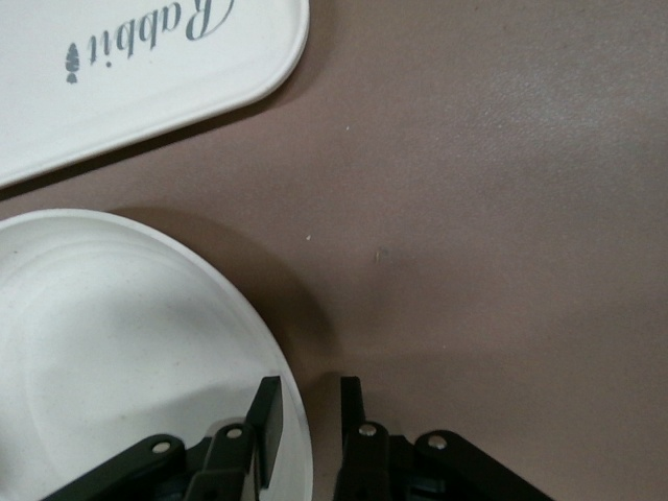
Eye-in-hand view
From the camera, how far is the surface at (62,410) in centimeters?
=> 19.9
What's the camera depth reading for the surface at (215,220) in centimeters?
=> 17.7
Compute the norm of the vector from the surface at (617,153) to the surface at (504,40). [centimeters]
=> 5.9
Which one is deeper in the image, the surface at (34,452) or the surface at (499,391)?
=> surface at (34,452)
What's the range from the camera to the surface at (504,40) in centimeters?
=> 14.9
